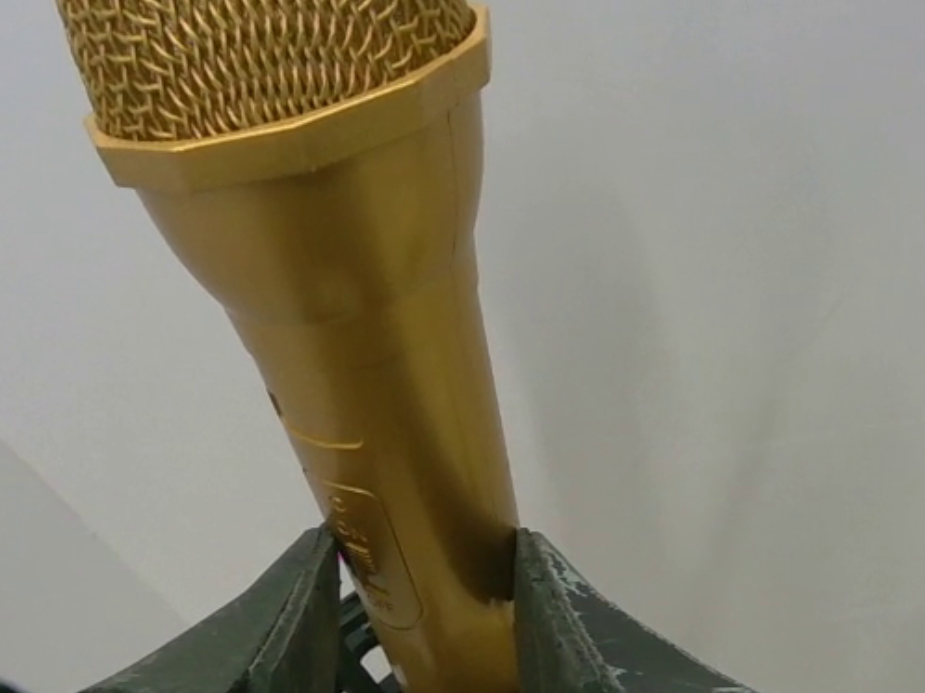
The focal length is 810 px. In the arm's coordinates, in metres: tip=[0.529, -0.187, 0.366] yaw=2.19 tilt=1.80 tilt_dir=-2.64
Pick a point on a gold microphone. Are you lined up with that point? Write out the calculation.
Gold microphone: at (374, 313)
Where the gripper would land if it went straight down: (471, 667)
Offset right in the picture ≈ 0.024 m (as if seen from straight overhead; perspective puts the point's pixel left of the landing spot)
Offset up in the picture ≈ -0.020 m (as if seen from straight overhead; perspective puts the point's pixel above the landing spot)
Picture right, in the arm's axes = (cos(yaw), sin(yaw)) = (cos(2.19), sin(2.19)) = (-0.580, 0.814)
Picture up, in the arm's axes = (-sin(yaw), cos(yaw)) = (-0.814, -0.580)
Move = offset right × picture right + offset up × picture up = 0.024 × (-0.580, 0.814) + (-0.020) × (-0.814, -0.580) = (0.002, 0.031) m
New position = tip + move = (0.529, -0.187) + (0.002, 0.031) = (0.531, -0.156) m
Distance to move = √(0.002² + 0.031²) = 0.031 m
Lined up (within 0.02 m)? 0.031 ≥ 0.02, so no
